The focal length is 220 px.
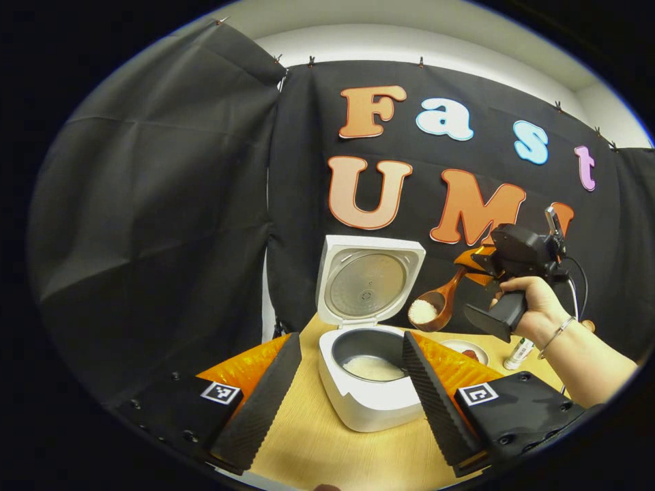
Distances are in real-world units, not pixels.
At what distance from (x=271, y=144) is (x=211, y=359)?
3.422ft

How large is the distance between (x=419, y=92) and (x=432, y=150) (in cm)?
32.7

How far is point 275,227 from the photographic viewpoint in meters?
0.96

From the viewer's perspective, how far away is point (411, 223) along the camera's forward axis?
0.76 meters

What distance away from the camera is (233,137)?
0.64 metres

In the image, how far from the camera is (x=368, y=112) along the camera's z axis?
0.72 m

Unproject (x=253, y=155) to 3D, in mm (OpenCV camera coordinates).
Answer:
(-305, -407, 770)

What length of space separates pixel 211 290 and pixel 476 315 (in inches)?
29.30

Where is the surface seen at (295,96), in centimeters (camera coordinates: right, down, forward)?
(-17.7, -79.8, 79.7)

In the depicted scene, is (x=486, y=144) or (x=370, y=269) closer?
(x=370, y=269)

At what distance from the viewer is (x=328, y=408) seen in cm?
36.1

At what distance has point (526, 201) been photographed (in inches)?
22.13

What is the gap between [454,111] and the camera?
0.60 m

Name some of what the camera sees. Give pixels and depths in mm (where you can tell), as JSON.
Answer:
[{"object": "open rice cooker", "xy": [368, 355], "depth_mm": 503}, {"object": "wooden spoon", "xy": [437, 303]}, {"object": "table", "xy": [323, 443]}]

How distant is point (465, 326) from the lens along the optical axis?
73.8 centimetres

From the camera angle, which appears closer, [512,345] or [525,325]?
[525,325]

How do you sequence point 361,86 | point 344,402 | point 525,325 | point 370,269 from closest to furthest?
point 525,325 < point 344,402 < point 370,269 < point 361,86

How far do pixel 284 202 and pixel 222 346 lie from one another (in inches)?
28.95
